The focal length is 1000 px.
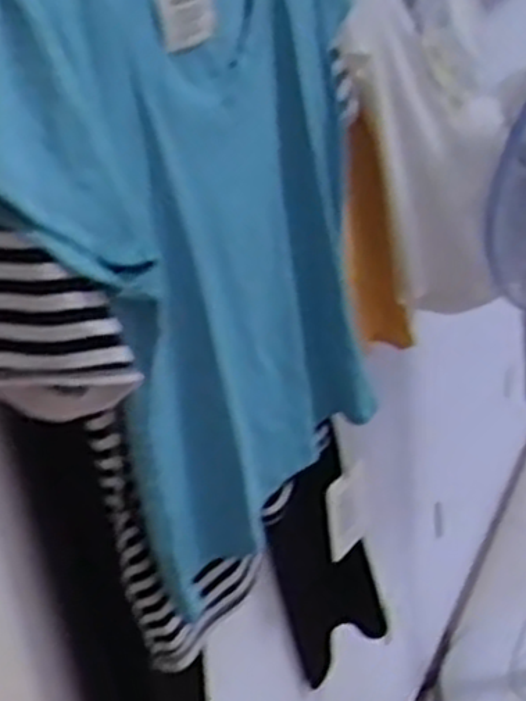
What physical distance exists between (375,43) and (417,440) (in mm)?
774

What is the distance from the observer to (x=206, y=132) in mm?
737

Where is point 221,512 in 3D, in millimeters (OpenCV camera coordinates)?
(-34, 135, 826)

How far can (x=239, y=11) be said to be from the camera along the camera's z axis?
77.4 cm

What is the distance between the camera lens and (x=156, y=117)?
2.185ft

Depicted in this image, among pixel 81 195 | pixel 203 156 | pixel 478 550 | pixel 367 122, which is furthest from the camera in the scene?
pixel 478 550

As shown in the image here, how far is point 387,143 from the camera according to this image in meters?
1.10

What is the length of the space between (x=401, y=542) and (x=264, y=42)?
46.18 inches

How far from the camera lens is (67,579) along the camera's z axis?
77.1 cm

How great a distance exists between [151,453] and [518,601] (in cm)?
132.3

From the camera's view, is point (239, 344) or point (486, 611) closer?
point (239, 344)

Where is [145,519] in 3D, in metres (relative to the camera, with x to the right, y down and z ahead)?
(-0.089, 0.128, 0.754)

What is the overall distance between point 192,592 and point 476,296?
0.58 m

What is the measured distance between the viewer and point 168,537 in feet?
2.52

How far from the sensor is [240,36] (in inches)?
30.67

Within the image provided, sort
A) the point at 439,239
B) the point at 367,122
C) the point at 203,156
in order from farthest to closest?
the point at 439,239, the point at 367,122, the point at 203,156

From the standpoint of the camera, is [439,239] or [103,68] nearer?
[103,68]

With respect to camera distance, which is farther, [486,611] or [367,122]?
[486,611]

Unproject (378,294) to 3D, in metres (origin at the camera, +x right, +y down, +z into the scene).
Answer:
(0.138, -0.066, 1.189)

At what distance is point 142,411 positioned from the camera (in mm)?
711

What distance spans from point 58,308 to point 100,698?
16.69 inches

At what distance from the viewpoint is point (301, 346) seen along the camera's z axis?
91.3cm

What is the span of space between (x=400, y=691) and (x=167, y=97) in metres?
1.47
